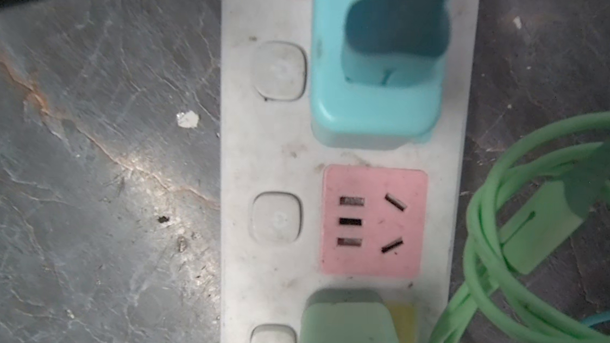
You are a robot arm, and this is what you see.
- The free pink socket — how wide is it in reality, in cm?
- 3.3 centimetres
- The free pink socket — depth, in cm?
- 11.8 centimetres
